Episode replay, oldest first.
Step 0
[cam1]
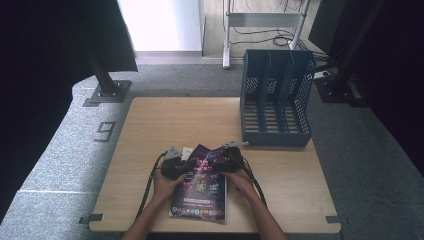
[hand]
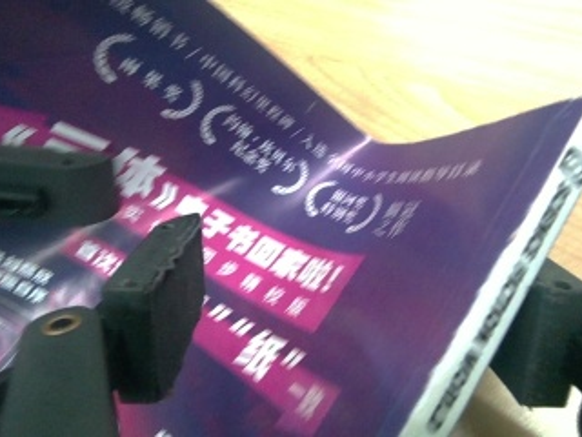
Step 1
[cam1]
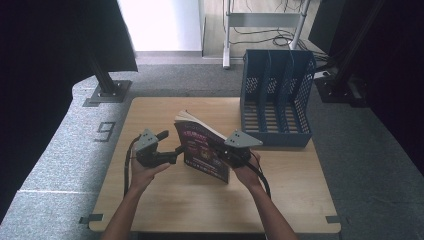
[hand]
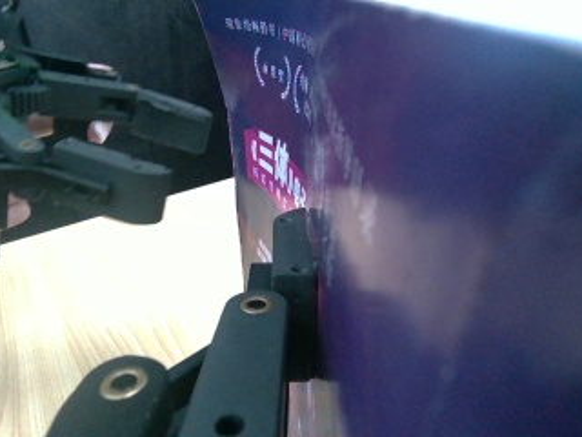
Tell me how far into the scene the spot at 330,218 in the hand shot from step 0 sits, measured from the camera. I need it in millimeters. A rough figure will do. roughly 122 mm
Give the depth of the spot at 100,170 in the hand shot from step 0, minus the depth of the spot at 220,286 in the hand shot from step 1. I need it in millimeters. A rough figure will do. -270 mm
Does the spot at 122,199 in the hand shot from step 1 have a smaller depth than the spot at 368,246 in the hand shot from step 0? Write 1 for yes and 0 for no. 0
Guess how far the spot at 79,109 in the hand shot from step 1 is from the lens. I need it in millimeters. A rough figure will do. roughly 200 mm
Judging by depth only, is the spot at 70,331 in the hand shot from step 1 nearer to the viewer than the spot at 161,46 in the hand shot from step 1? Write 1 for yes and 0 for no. 1
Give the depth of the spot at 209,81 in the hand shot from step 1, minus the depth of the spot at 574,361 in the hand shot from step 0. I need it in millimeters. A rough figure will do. 1168 mm
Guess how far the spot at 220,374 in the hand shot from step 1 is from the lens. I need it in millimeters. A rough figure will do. roughly 61 mm
